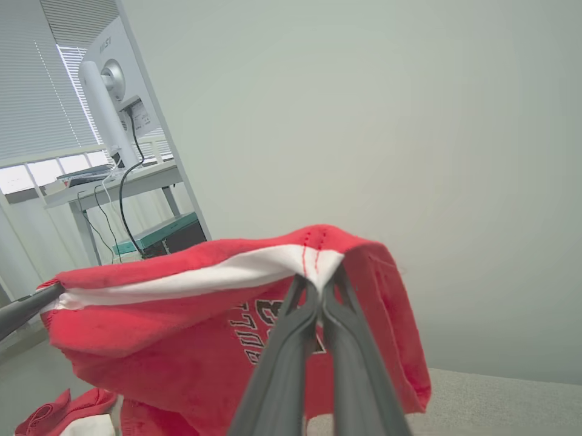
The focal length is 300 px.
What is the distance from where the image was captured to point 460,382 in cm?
35.5

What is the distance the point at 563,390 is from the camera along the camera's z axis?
0.963ft

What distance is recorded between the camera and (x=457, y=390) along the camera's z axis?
1.124 ft

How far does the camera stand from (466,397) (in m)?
0.328
